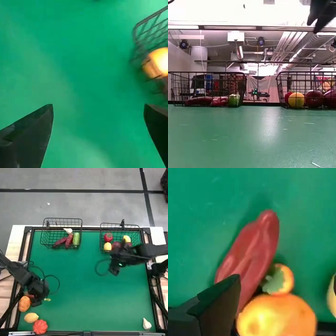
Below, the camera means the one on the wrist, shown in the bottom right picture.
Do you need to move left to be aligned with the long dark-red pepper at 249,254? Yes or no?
Yes

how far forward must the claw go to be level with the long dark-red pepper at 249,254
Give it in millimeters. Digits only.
42

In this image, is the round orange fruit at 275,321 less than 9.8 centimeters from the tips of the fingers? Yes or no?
Yes

